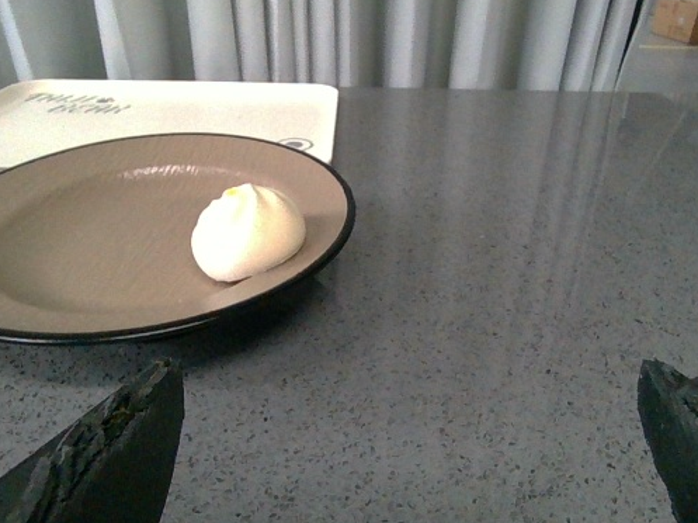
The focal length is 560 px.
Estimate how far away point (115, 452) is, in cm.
7.6
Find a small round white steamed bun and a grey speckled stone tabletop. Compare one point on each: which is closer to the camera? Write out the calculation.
Small round white steamed bun: pixel (247, 231), depth: about 25.8 cm
Grey speckled stone tabletop: pixel (510, 314), depth: about 30.6 cm
Compare the depths: 25.8 < 30.6
Closer to the camera: small round white steamed bun
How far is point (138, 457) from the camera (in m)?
0.08
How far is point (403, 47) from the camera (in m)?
0.71
